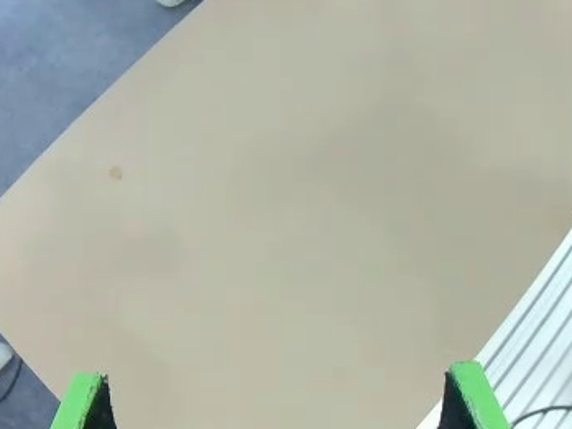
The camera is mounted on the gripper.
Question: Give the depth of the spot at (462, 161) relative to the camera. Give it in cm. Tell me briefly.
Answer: Close to 75.7 cm.

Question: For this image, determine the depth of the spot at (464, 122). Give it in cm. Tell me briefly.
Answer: 77.1 cm.

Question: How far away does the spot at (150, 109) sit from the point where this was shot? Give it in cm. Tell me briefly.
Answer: The camera is 78.5 cm from the spot at (150, 109).

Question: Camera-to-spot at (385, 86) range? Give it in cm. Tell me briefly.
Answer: Depth: 78.6 cm.

